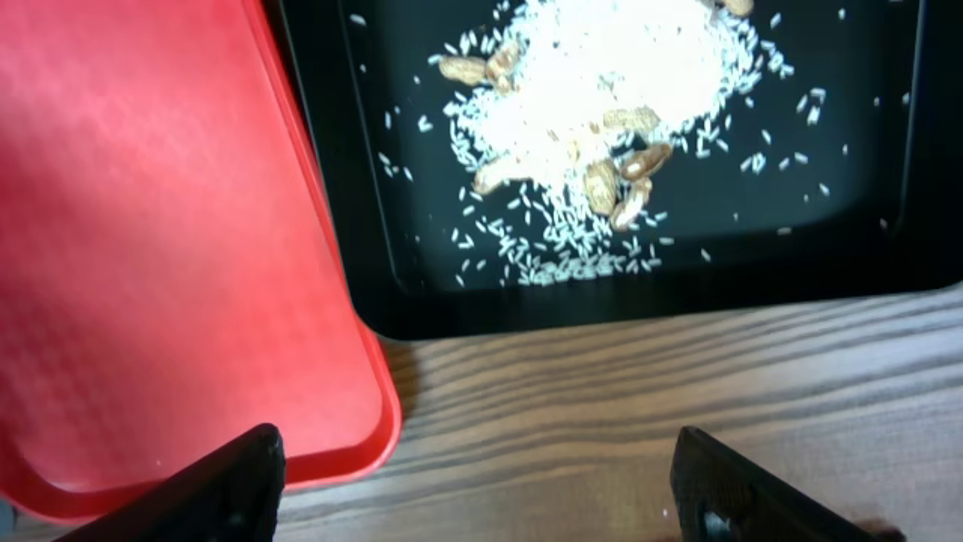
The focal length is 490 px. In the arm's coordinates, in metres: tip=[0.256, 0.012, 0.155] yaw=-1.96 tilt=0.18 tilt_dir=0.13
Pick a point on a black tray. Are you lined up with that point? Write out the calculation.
Black tray: pixel (867, 54)
Spot straight below the gripper: (506, 252)
Error right in the image ~ 0.153 m
Error up in the image ~ 0.093 m
Image right, in the arm's axes = (cos(yaw), sin(yaw)) = (cos(-1.96), sin(-1.96)) = (-0.379, -0.925)
Image up, in the arm's axes = (-sin(yaw), cos(yaw)) = (0.925, -0.379)
Move = error right * image right + error up * image up = 0.153 * (-0.379, -0.925) + 0.093 * (0.925, -0.379) = (0.028, -0.177) m
Target = tip + move = (0.256, 0.012) + (0.028, -0.177) = (0.284, -0.165) m
Distance to move = sqrt(0.028**2 + (-0.177)**2) = 0.179 m
Lined up (within 0.02 m)? 0.179 >= 0.02, so no
